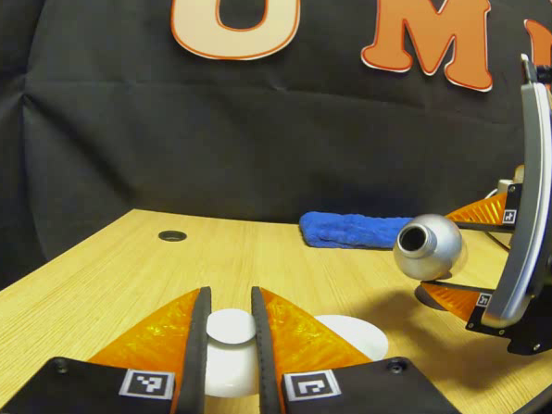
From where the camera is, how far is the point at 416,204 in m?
0.693

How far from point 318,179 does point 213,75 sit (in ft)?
1.117

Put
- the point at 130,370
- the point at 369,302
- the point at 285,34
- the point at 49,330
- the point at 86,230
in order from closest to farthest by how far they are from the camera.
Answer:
1. the point at 130,370
2. the point at 49,330
3. the point at 369,302
4. the point at 285,34
5. the point at 86,230

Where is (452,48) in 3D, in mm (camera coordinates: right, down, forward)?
(425, -376, 495)

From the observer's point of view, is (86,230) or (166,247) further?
(86,230)

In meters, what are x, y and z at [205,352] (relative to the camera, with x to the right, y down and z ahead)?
(-0.023, 0.062, 0.096)

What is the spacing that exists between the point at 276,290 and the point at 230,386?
1.096ft

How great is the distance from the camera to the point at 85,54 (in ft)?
1.517

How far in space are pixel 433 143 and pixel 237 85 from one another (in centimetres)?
47.1

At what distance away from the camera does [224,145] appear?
0.609 m

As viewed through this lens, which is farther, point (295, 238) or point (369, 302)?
point (295, 238)

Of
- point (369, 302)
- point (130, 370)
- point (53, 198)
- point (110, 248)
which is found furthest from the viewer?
point (53, 198)

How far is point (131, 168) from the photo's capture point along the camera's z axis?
0.608 metres

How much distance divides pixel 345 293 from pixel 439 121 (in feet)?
1.577

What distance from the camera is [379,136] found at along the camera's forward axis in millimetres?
609

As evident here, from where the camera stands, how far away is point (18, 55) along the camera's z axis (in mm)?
363

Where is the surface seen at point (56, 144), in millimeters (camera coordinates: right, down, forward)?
(-485, -147, 515)

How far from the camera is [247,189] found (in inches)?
26.03

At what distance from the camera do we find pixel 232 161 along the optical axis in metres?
0.627

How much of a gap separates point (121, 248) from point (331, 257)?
38.1 cm

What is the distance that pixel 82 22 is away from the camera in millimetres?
427

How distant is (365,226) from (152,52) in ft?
2.076
